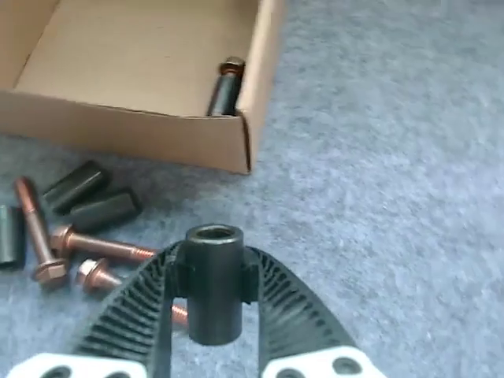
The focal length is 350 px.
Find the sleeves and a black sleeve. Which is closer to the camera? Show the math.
Sleeves: pixel (107, 212), depth ≈ 20.6 cm
Black sleeve: pixel (213, 283), depth ≈ 11.2 cm
Compare the depths: 11.2 < 20.6
Closer to the camera: black sleeve
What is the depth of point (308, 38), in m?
0.26
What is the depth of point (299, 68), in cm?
25.0
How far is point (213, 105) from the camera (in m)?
0.23
